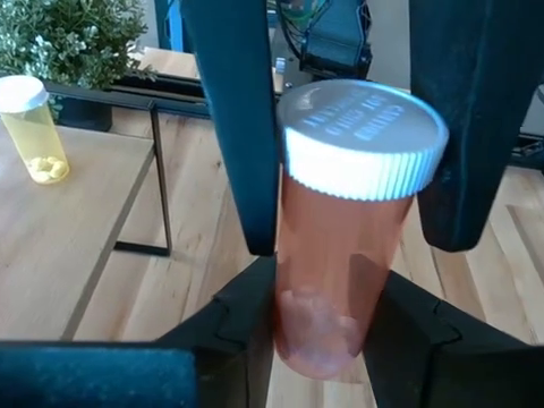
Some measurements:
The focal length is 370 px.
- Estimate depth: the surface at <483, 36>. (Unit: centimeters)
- 5.2 cm.
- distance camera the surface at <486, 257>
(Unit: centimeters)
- 42.7 cm.
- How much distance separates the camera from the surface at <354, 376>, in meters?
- 0.319 m.
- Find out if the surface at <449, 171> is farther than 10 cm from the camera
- No.
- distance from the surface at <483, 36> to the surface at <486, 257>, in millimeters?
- 446 mm.
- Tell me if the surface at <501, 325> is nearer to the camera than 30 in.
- Yes.
